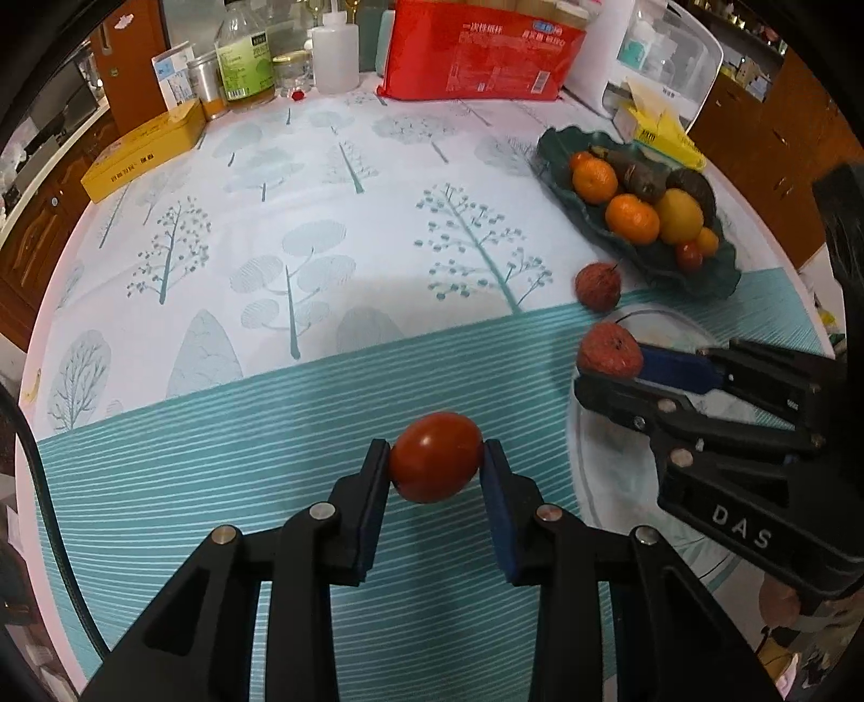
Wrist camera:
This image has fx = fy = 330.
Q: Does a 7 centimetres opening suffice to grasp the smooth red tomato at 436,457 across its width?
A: Yep
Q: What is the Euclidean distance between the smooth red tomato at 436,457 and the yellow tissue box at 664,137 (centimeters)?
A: 50.7 centimetres
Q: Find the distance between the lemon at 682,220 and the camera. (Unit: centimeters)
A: 19.9 centimetres
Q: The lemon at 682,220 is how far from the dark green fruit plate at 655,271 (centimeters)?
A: 8.0 centimetres
